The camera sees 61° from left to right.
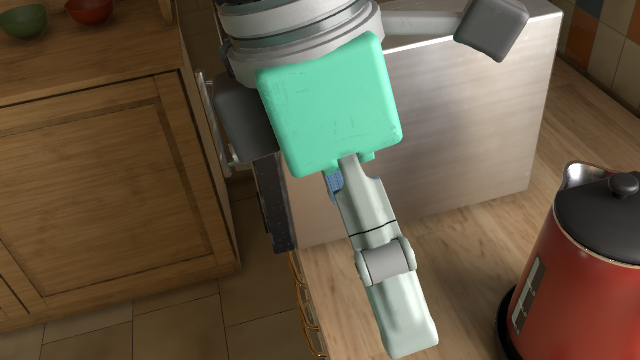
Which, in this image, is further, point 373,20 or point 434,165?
point 434,165

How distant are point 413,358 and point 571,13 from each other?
753 millimetres

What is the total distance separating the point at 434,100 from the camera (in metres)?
0.647

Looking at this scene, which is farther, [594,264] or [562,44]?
[562,44]

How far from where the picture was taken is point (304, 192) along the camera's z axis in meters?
0.686

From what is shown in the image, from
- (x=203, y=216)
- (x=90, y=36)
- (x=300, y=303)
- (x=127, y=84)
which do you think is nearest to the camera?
(x=300, y=303)

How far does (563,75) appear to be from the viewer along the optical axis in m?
1.040

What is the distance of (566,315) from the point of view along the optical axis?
49.9 centimetres

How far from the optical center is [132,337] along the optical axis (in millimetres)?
1777

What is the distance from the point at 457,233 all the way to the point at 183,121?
0.944m

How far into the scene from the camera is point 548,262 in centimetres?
50.1

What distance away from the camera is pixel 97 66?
138.1cm

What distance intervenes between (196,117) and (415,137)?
1.008 metres

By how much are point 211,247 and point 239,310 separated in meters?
0.232

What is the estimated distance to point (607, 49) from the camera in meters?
0.951

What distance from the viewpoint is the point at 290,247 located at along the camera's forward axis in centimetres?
74.4

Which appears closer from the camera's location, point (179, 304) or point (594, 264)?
point (594, 264)

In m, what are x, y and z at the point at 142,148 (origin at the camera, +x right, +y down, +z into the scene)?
(-0.494, -0.088, 1.502)

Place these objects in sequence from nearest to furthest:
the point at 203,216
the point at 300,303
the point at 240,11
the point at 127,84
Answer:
the point at 240,11 → the point at 300,303 → the point at 127,84 → the point at 203,216

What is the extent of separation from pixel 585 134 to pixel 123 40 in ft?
3.888

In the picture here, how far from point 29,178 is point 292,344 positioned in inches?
35.65

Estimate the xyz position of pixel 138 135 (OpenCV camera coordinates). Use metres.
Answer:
(-0.496, -0.122, 1.474)

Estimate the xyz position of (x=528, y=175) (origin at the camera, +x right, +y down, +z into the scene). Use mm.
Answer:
(299, -6, 774)
